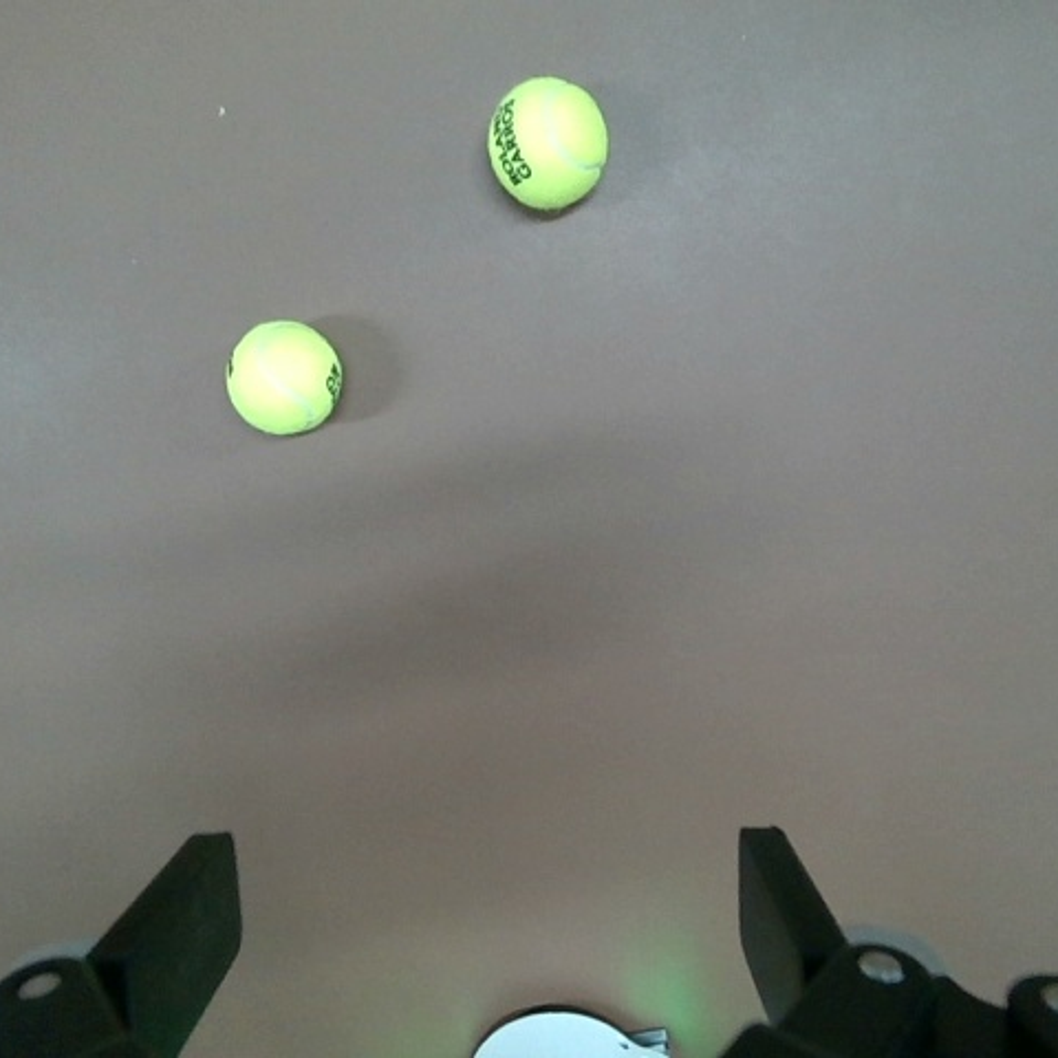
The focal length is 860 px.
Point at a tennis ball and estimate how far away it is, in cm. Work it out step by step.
Pixel: (547, 144)
Edge pixels: (490, 143), (607, 143)
Size in pixels = 607 − 490 = 117 px
Physical size ≈ 6.5 cm
Distance from the camera = focal length × physical size / size in pixels = 860 × 6.5 / 117 = 47.8 cm
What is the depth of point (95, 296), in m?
0.542
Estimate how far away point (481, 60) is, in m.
0.505
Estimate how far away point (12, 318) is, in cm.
54.6
